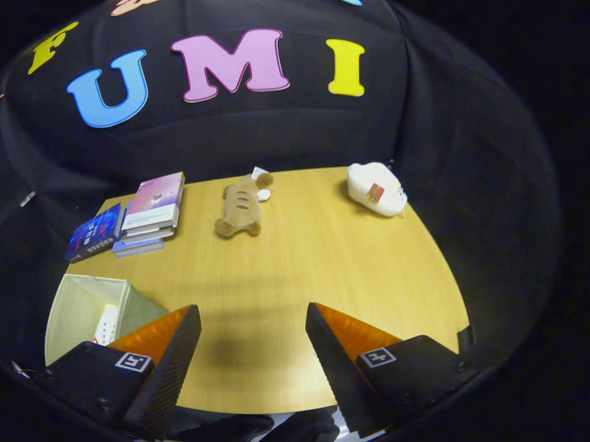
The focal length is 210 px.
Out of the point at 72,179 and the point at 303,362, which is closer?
the point at 303,362

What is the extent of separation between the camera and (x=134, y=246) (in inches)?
18.22

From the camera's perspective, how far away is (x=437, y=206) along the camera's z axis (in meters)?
0.686

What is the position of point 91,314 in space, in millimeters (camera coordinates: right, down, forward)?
(-456, 255, 277)

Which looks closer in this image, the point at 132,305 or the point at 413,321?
the point at 132,305

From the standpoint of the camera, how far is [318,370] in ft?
0.956

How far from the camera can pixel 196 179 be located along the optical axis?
0.779 meters

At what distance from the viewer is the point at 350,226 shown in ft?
1.803

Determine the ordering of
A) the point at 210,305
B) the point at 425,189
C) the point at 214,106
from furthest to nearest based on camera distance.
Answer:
1. the point at 425,189
2. the point at 214,106
3. the point at 210,305

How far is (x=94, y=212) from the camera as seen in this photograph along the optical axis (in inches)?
29.04

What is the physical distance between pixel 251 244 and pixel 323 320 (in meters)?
0.418

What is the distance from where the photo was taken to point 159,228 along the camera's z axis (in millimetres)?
469

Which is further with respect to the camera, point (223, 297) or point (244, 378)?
point (223, 297)

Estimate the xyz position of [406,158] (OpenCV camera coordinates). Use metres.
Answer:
(0.489, -0.300, 0.792)

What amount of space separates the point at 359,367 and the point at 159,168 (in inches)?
35.23

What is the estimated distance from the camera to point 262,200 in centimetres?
64.8

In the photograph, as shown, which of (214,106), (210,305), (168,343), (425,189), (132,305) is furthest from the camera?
(425,189)

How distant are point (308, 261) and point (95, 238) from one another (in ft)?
2.059

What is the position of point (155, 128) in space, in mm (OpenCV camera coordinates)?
(-468, -385, 566)

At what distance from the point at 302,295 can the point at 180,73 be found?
796mm

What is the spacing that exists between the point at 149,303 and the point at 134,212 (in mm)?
326

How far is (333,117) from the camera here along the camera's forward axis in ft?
2.244

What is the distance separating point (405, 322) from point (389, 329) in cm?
3.9
